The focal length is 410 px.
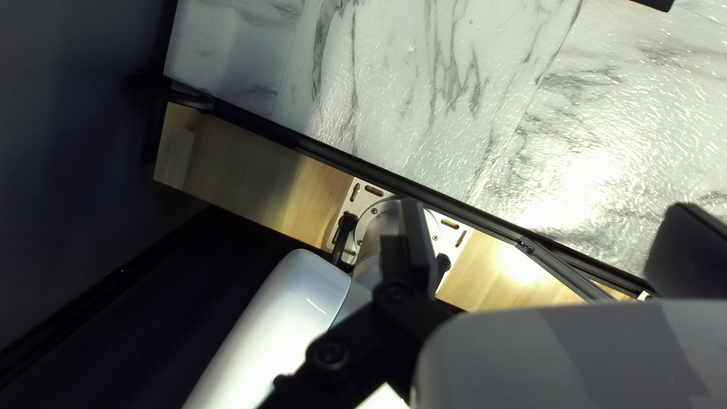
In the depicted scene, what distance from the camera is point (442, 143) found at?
55.6cm

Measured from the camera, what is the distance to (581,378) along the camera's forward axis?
68mm

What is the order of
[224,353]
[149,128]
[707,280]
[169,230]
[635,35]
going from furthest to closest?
[169,230], [149,128], [635,35], [224,353], [707,280]

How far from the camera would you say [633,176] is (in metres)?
0.54

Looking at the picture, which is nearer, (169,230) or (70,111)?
(70,111)

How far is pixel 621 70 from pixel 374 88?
0.30 m

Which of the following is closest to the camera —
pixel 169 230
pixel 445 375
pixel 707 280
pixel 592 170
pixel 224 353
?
pixel 445 375

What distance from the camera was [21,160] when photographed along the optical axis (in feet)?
1.47

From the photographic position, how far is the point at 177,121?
0.60 metres

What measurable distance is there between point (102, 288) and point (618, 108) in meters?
0.82

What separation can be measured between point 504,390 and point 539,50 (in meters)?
0.52

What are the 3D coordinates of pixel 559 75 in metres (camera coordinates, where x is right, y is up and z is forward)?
(0.237, 0.171, 0.507)

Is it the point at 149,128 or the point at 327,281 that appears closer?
the point at 327,281

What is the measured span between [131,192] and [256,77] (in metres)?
0.29

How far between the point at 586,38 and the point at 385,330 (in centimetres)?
51.8

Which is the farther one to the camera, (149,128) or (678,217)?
(149,128)

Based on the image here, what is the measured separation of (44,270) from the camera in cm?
55.7

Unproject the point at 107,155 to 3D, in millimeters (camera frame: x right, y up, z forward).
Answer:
(-354, 84, 572)

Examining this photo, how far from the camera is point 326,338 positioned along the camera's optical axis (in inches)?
3.91

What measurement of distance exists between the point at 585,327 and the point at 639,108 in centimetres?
54.4

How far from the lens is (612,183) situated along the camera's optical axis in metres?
0.55

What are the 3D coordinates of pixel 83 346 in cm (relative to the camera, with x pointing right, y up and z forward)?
(-43.7, -20.2, 64.4)

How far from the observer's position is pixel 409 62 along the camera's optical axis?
1.718 ft
